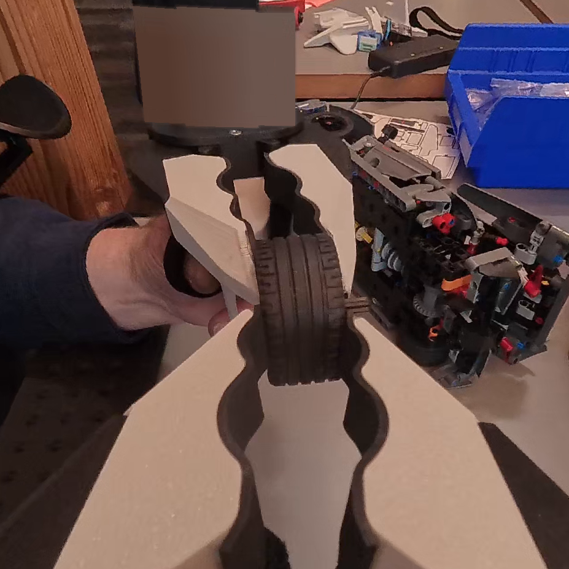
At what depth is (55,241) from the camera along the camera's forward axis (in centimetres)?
36.3

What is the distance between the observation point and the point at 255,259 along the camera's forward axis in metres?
0.140

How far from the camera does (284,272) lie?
0.438 ft

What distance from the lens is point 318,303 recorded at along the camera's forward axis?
130mm

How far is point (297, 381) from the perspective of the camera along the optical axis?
138 mm

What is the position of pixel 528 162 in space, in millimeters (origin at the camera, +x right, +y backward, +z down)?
(262, -545, -123)

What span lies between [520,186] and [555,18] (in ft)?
1.676

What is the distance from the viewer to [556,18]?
2.957ft

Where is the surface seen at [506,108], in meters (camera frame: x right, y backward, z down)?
(0.218, -0.507, -0.164)

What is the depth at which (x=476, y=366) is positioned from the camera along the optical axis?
13.79 inches

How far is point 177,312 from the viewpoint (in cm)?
31.6

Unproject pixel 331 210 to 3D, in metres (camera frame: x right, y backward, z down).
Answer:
(0.018, -0.183, -0.024)

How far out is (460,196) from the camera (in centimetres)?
37.8
